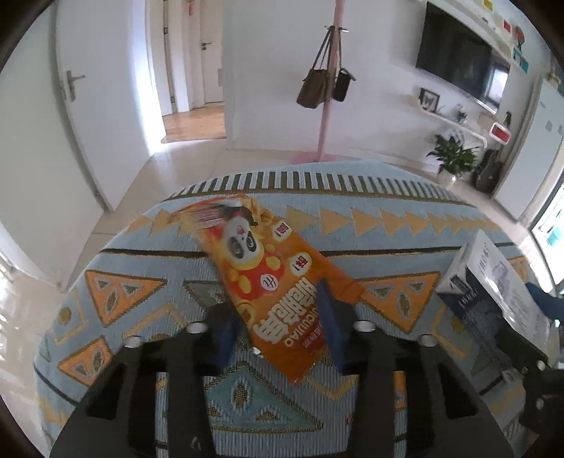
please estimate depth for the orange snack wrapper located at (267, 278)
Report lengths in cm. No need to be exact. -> 12cm
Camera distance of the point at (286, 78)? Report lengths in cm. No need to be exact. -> 117cm
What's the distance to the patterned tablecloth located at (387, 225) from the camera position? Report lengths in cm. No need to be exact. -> 17cm
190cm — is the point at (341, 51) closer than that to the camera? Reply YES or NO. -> YES
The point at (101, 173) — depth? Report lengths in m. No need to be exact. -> 0.99m
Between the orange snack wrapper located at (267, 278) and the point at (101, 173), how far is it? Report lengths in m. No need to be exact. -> 1.49m
